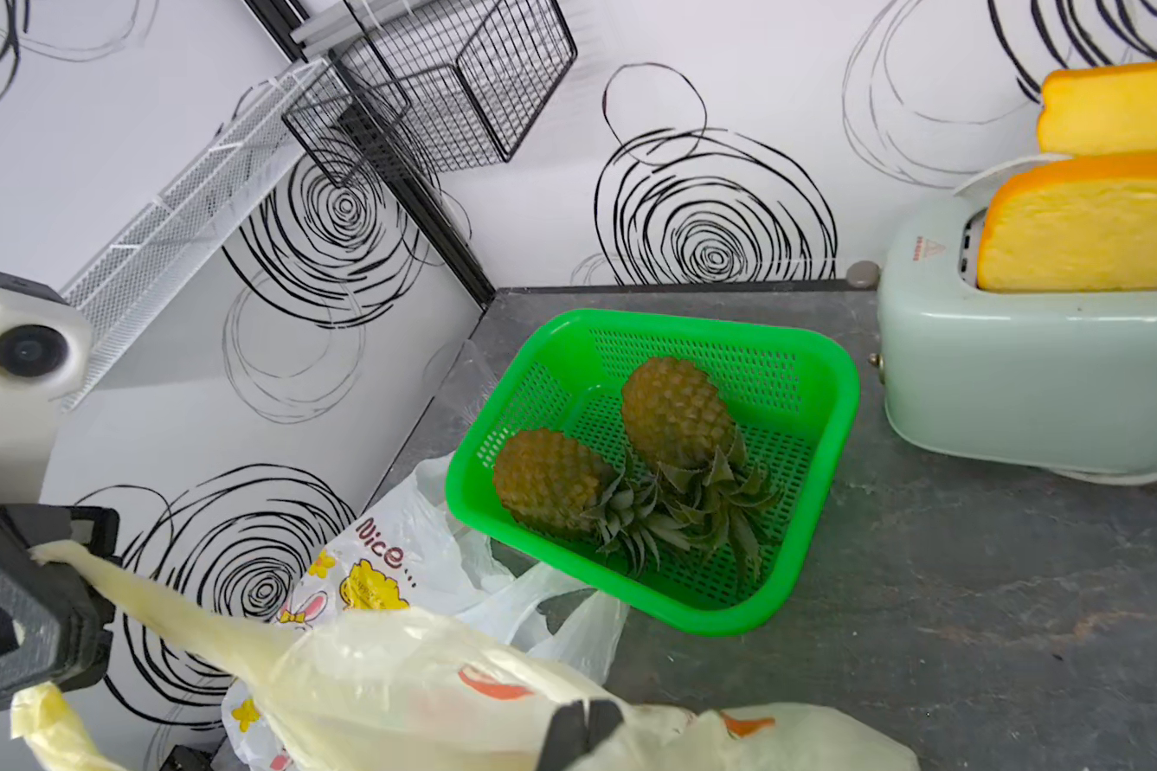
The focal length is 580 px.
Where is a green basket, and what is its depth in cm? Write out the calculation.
Pixel: (783, 374)
Edge pixels: (592, 585), (721, 321)
Span in pixels = √((721 - 592)² + (585 - 321)²) = 294 px
Actual span ≈ 26.3 cm
Depth = focal length × actual span / span in pixels = 580 × 26.3 / 294 = 51.9 cm
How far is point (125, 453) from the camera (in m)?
0.65
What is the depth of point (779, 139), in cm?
60.4
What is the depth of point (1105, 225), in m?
0.32
